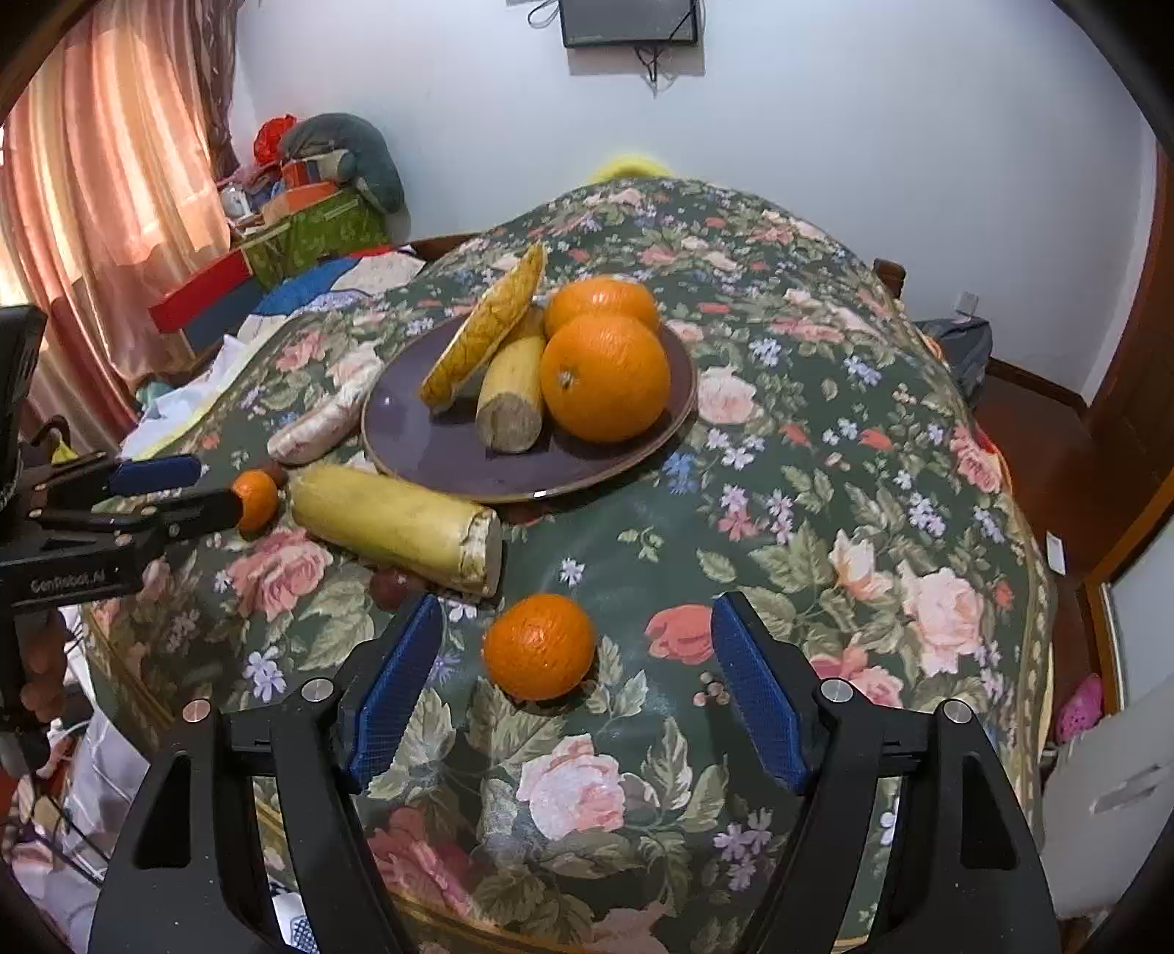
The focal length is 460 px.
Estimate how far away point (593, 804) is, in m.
0.115
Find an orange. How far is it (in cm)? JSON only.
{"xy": [539, 646], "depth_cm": 13.0}
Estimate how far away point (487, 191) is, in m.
1.356
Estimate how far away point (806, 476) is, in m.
0.203
